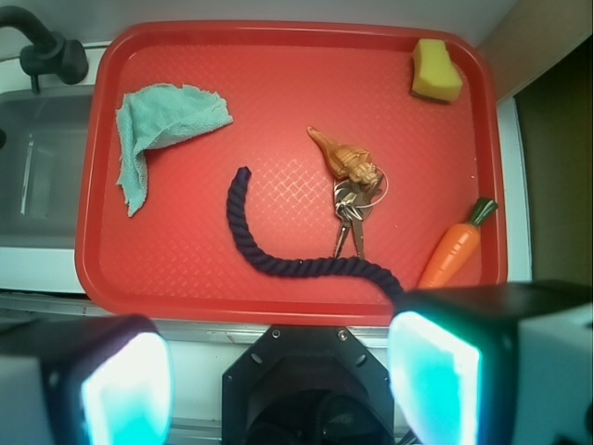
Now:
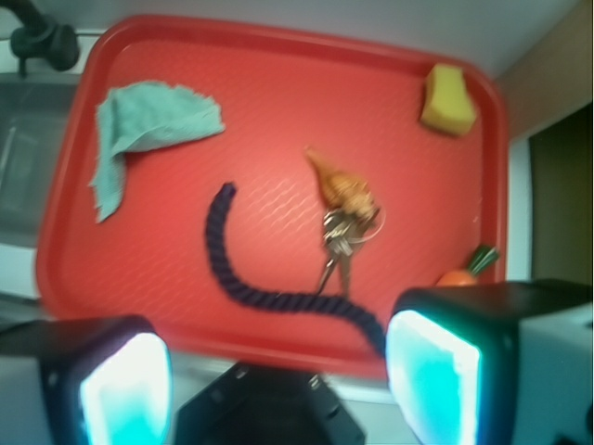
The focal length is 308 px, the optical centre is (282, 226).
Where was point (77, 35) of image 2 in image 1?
[85, 48]
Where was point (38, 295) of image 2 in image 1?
[82, 288]
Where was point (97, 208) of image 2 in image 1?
[127, 204]
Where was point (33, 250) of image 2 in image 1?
[71, 250]
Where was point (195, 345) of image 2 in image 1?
[231, 316]
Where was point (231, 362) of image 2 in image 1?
[265, 326]
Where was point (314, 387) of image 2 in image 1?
[343, 337]
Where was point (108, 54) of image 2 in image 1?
[116, 63]
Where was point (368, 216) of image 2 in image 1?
[373, 183]
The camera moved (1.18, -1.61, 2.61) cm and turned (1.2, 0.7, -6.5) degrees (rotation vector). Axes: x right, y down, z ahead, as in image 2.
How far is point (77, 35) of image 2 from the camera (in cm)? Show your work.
In image 1: (85, 48)
Lens distortion: too large to triangulate
Estimated depth ≈ 28.9 cm
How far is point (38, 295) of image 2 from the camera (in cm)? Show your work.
In image 1: (82, 288)
Lens distortion: too large to triangulate
Estimated depth ≈ 24.7 cm
